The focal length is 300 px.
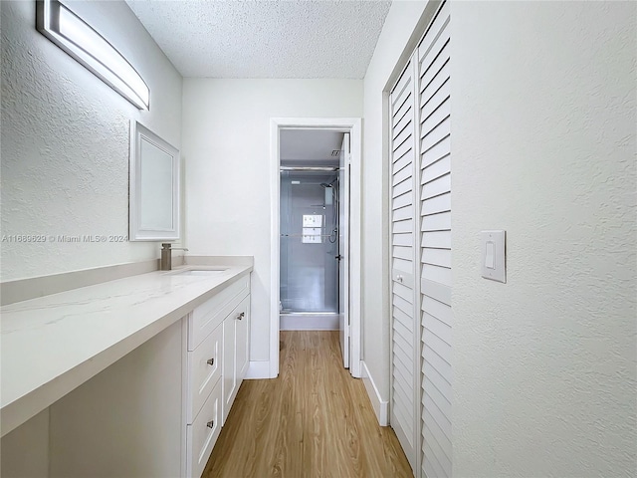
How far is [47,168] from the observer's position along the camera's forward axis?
114 cm

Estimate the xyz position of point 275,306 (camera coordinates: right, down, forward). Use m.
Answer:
(-0.33, 0.52, 2.33)

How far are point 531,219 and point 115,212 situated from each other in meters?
1.74

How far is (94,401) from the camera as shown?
1.00 meters

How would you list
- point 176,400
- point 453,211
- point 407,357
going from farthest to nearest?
1. point 407,357
2. point 176,400
3. point 453,211

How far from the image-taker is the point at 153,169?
1.92 m

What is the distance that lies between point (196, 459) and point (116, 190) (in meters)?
1.29

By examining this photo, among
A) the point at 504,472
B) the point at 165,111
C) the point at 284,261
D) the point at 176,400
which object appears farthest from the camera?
the point at 284,261

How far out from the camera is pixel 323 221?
3818 mm

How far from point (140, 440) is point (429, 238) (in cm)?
125

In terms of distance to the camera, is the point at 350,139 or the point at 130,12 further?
the point at 350,139

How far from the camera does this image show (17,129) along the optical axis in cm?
102

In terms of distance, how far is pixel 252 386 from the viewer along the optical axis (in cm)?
219

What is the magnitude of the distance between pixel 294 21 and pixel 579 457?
2101 mm

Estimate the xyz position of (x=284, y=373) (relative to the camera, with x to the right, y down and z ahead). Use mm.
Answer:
(-272, 1067, 2389)

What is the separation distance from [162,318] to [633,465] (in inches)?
37.9

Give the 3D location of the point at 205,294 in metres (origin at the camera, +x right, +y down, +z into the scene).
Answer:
(-0.45, 0.22, 1.21)

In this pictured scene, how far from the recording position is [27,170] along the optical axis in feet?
3.49

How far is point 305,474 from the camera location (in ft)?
4.51

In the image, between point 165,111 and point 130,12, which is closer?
point 130,12

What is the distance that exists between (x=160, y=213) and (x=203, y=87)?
1.08 m

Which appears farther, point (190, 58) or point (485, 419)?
point (190, 58)

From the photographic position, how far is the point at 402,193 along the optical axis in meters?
1.54
